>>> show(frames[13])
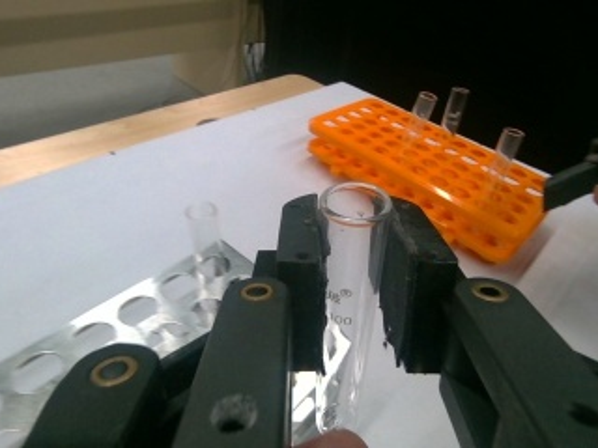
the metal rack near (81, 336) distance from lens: 18.3 cm
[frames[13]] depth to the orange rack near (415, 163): 39.1 cm
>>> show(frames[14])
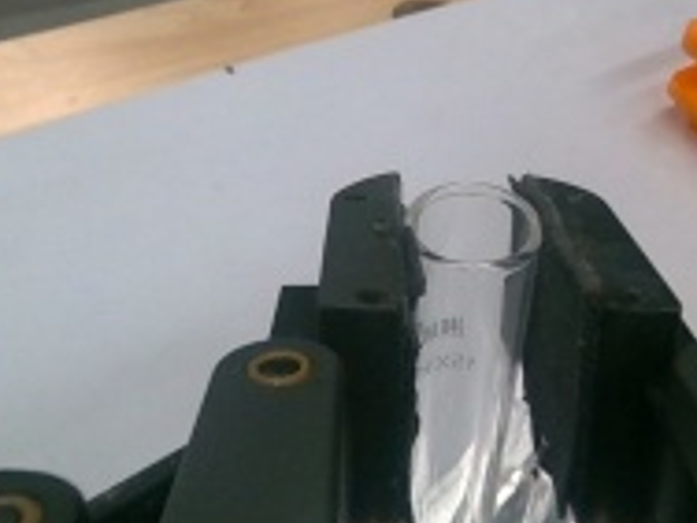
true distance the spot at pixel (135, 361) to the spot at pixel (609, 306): 20.5 cm
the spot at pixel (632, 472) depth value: 8.2 cm
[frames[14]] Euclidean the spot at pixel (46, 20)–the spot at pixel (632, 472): 172.0 cm
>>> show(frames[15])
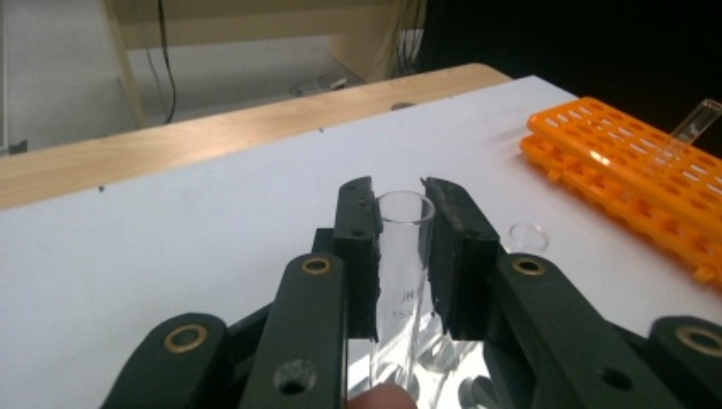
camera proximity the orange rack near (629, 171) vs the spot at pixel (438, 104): The orange rack near (629, 171)
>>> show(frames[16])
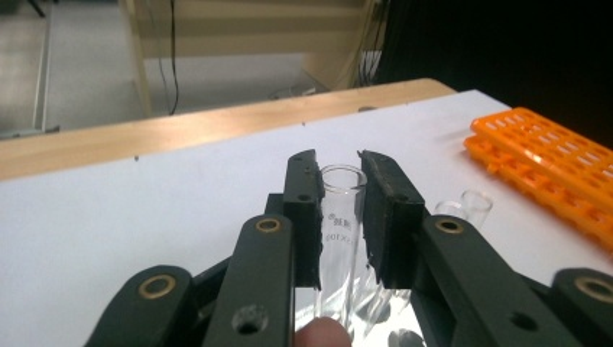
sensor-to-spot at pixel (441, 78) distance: 135.8 cm
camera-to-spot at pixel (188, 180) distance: 30.1 cm
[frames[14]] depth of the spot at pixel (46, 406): 24.4 cm
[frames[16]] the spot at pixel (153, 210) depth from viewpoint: 26.5 cm
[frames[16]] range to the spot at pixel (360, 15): 168.1 cm
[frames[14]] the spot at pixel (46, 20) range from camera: 160.3 cm
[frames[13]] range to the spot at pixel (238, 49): 179.7 cm
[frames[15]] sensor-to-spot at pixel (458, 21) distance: 131.1 cm
